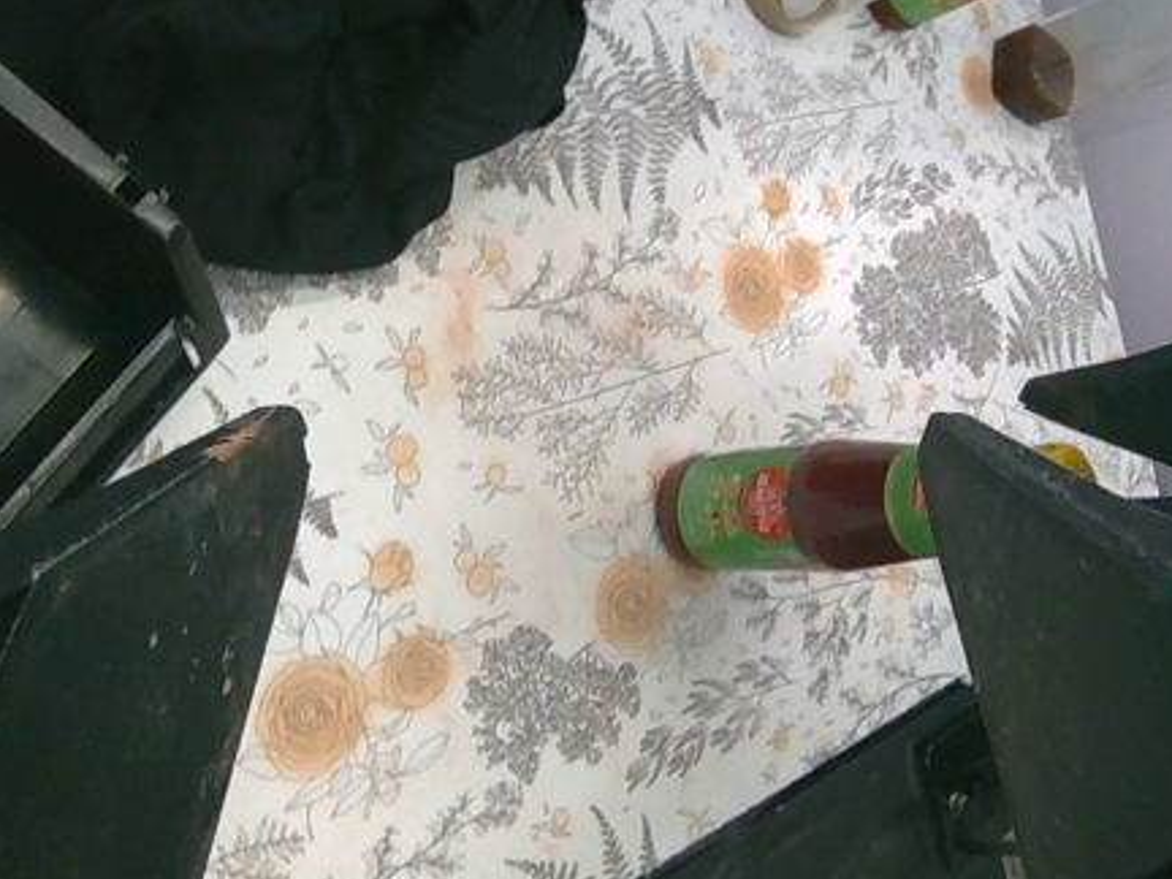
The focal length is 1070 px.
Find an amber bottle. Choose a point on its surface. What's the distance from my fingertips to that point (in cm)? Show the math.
Where the fingertips would meet: at (611, 431), depth ≈ 14.9 cm
Amber bottle: at (826, 503), depth ≈ 40.2 cm
Forward = object depth − fingertip depth = 40.2 − 14.9 = 25.3 cm
Right of the fingertips ≈ 7.9 cm
Down from the fingertips ≈ 5.8 cm
Distance = √(forward² + right² + down²) = √(25.3² + 7.9² + 5.8²) = 27.1 cm
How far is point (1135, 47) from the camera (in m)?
0.682
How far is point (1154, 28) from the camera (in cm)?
67.0
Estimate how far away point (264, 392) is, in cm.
38.1
